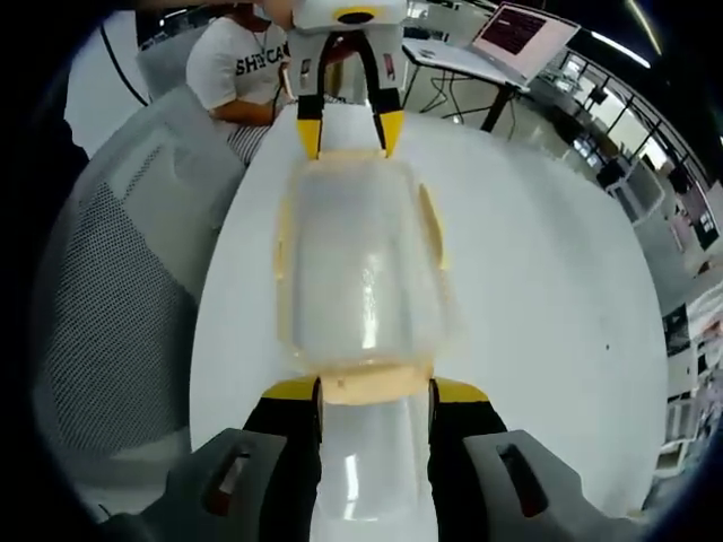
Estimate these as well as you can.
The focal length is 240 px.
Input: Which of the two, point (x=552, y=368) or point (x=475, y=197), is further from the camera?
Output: Point (x=475, y=197).
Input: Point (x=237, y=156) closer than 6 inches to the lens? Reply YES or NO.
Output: NO.
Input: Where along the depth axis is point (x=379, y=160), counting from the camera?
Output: ~9 inches.
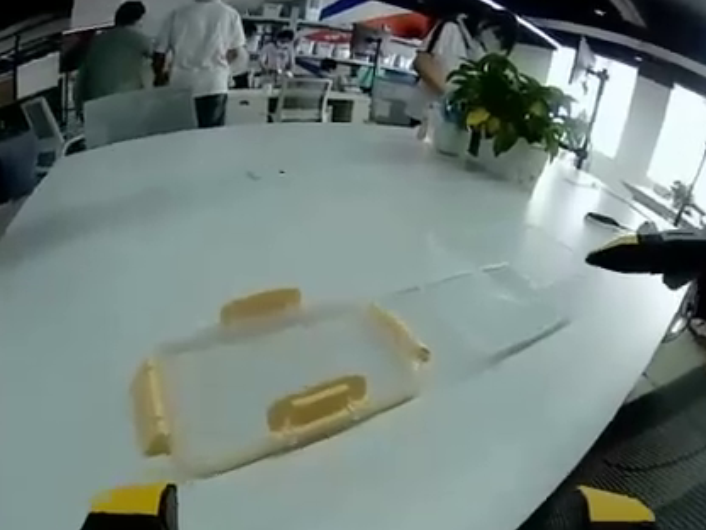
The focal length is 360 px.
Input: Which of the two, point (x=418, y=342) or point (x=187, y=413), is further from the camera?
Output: Point (x=418, y=342).
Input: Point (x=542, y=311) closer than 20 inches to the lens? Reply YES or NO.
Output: YES.
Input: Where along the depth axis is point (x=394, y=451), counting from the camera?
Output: ~7 inches.
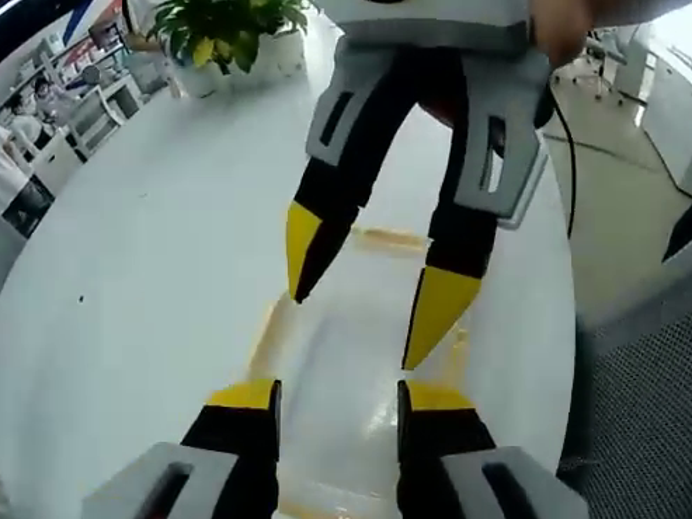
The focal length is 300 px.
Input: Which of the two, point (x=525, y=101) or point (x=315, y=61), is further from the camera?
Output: Point (x=315, y=61).
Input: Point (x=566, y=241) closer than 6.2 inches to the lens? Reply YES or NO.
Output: NO.
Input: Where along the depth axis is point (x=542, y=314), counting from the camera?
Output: ~8 inches.
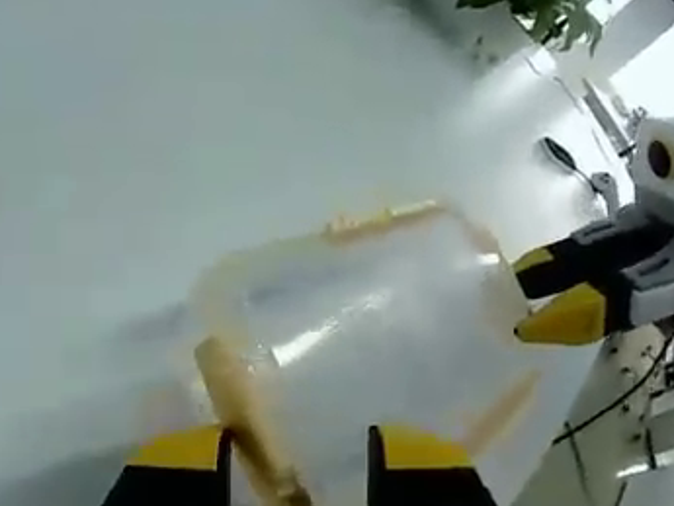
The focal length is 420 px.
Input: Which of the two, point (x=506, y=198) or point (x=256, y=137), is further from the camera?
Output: Point (x=506, y=198).
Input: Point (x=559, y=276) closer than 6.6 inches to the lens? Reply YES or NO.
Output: NO.
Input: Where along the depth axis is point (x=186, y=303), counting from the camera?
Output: ~7 inches.
